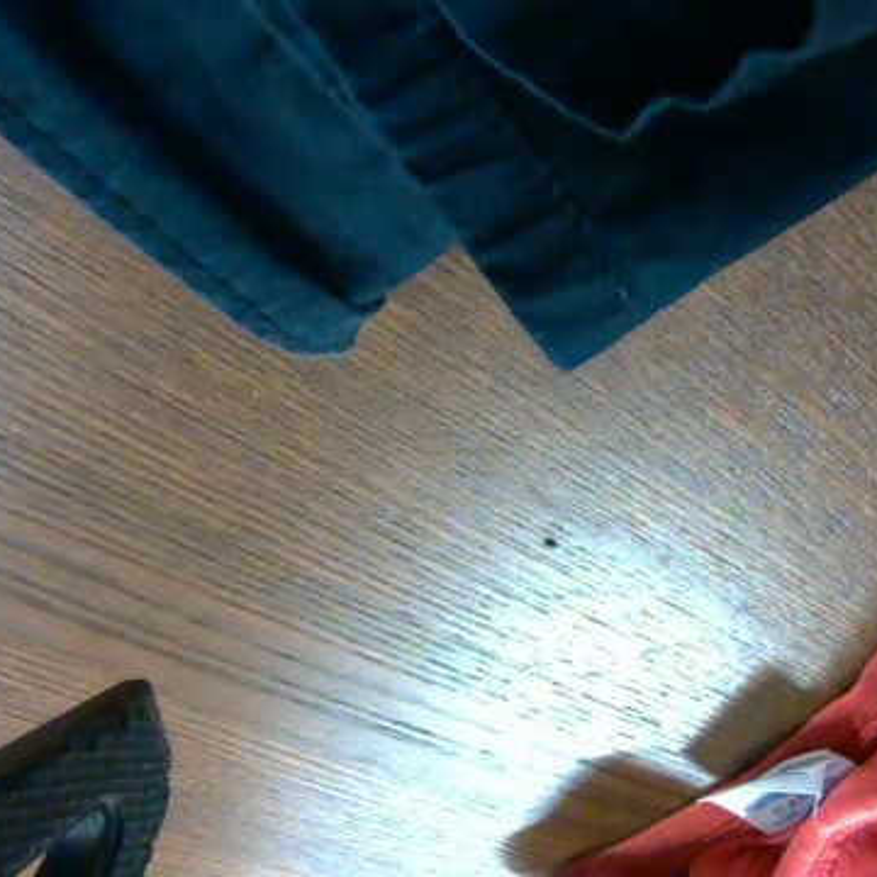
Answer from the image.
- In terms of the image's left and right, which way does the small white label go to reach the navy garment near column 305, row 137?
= left
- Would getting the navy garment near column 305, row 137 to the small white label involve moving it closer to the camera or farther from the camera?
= farther
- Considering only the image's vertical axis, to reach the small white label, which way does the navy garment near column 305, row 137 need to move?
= down
